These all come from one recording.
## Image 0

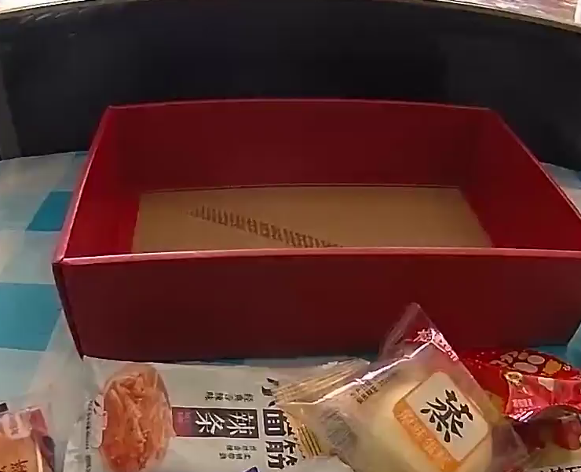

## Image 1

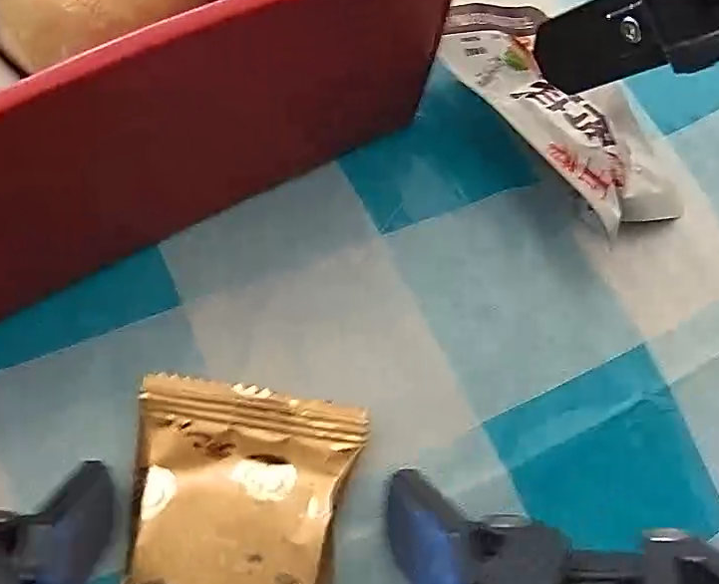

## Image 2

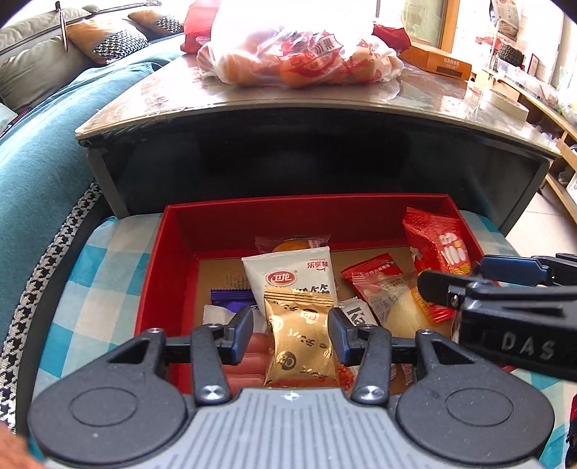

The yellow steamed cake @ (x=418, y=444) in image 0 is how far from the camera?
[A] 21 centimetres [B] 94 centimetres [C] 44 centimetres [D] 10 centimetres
A
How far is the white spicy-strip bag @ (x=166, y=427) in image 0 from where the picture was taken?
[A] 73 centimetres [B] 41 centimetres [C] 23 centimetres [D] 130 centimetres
C
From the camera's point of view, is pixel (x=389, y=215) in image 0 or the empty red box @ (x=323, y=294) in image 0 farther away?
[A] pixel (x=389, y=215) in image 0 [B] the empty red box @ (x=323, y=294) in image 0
A
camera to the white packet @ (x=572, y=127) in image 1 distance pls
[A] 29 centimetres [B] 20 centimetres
B
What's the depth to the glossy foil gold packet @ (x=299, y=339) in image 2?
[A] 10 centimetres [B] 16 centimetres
B
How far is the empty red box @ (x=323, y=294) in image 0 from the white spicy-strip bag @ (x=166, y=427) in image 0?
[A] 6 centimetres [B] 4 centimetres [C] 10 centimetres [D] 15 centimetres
C
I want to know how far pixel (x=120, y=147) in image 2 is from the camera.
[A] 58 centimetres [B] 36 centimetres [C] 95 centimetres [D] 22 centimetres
D
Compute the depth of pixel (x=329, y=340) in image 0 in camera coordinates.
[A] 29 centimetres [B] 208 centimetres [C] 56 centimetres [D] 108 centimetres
A
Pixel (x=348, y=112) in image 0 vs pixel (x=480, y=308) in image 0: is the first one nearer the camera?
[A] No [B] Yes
A
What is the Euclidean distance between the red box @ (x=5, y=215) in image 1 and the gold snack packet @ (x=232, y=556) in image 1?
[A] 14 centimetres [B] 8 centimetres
B
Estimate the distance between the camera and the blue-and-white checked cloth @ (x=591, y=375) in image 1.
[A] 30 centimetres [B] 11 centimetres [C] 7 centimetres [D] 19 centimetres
D
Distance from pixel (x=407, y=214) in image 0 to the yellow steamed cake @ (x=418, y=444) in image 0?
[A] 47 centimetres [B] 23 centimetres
B
